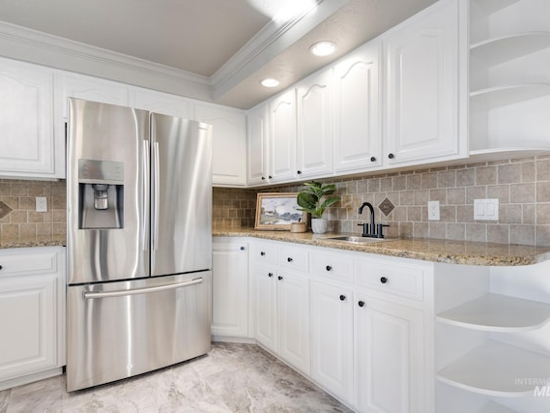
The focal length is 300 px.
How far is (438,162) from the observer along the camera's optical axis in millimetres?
1541

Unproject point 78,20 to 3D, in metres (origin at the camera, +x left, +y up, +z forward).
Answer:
(1.32, 1.25, 1.99)

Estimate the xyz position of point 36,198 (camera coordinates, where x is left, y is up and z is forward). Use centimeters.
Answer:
(192, 6, 238)

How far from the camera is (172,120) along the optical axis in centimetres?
209

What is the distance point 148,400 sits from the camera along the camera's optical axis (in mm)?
1749

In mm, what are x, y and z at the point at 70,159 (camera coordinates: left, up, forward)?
(1231, 284, 1775)

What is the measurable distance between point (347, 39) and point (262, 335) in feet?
7.06

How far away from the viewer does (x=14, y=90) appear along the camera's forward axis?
206cm

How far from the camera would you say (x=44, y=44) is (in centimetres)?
217

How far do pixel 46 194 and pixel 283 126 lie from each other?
2.04 m

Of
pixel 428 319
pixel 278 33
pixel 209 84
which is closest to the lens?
pixel 428 319

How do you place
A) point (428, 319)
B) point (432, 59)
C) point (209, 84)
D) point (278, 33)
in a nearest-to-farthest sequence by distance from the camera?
point (428, 319) → point (432, 59) → point (278, 33) → point (209, 84)

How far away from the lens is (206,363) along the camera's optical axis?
7.16ft

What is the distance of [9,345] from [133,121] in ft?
5.28

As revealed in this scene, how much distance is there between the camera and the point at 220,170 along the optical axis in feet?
9.67

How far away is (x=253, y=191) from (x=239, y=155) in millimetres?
553

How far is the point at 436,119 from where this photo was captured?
4.92ft

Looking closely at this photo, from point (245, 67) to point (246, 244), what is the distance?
1428mm

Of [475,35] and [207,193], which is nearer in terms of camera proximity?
[475,35]

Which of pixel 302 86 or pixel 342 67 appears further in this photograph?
pixel 302 86

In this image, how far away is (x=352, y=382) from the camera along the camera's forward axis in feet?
5.11

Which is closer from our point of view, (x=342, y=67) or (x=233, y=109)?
(x=342, y=67)

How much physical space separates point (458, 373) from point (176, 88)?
2843 mm
